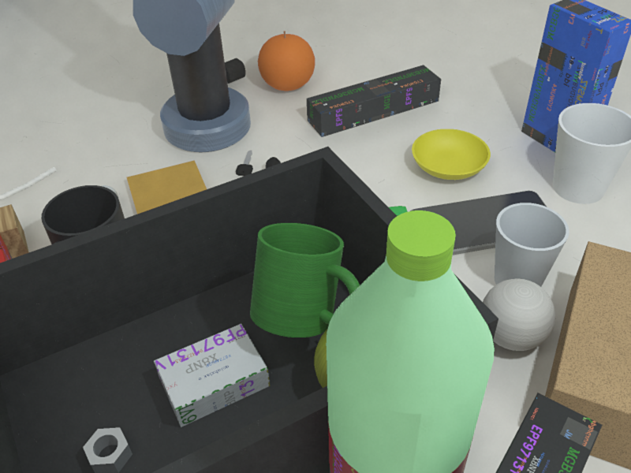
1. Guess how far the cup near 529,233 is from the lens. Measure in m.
Maybe 0.675m.
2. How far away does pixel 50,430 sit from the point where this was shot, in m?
Pixel 50,430 sits about 0.573m away.
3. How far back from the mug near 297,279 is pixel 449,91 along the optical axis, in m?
by 0.427m
